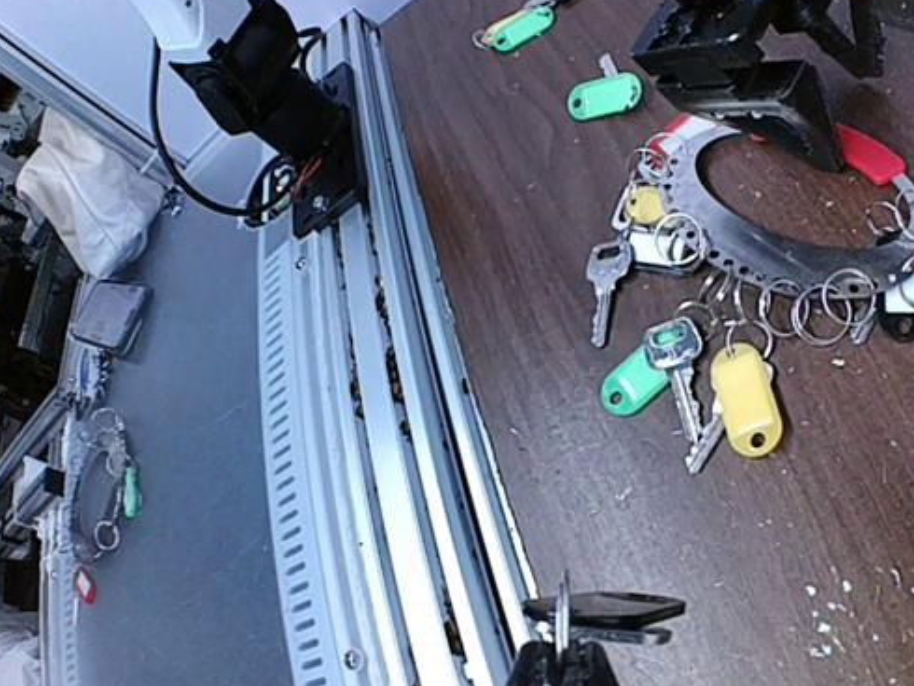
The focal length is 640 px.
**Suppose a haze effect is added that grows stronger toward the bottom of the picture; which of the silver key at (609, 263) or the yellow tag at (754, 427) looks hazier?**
the yellow tag

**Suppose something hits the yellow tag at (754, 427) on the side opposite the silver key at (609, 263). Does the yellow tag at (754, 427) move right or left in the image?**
left

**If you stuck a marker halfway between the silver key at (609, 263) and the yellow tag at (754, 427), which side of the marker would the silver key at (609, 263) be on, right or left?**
left

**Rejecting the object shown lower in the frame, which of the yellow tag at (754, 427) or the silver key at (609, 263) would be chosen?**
the silver key

